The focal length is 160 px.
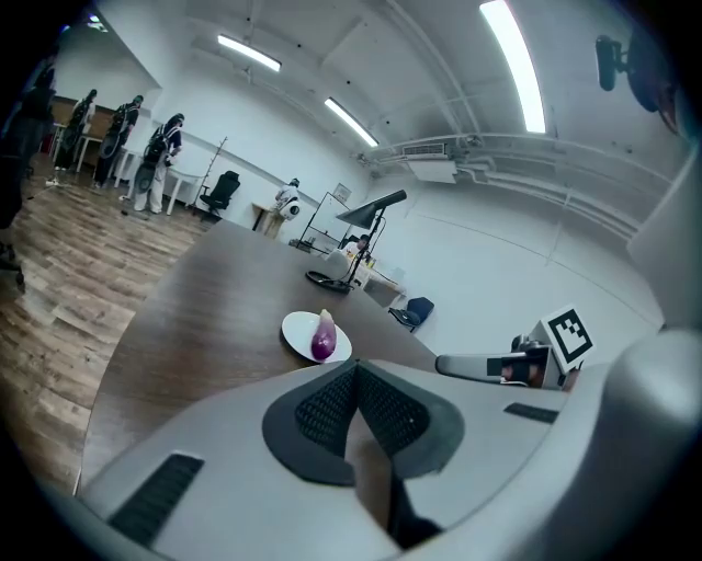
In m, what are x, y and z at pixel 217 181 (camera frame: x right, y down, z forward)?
(-2.832, -2.054, 2.609)

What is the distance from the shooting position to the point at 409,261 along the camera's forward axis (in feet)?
9.46

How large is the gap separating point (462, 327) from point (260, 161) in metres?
4.77

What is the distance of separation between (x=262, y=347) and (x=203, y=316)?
11.0 cm

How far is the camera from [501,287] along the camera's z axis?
1742mm

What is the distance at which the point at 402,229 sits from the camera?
10.561ft

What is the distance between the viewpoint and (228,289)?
30.6cm

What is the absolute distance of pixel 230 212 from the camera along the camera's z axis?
3.00 m

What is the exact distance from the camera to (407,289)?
2.74 metres

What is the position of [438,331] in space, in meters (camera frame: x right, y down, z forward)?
(1.213, 0.750, 2.170)

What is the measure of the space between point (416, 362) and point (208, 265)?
2.054ft

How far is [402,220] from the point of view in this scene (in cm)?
329.7

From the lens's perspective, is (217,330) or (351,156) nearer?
(217,330)

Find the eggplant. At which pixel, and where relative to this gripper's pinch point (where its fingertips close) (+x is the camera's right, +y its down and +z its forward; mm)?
[324, 339], offset (-56, 46, 154)

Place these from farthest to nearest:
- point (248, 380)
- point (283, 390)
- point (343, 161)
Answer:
point (343, 161) → point (248, 380) → point (283, 390)

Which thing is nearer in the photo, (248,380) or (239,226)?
(248,380)

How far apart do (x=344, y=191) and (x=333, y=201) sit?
576 millimetres

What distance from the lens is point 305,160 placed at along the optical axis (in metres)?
3.29
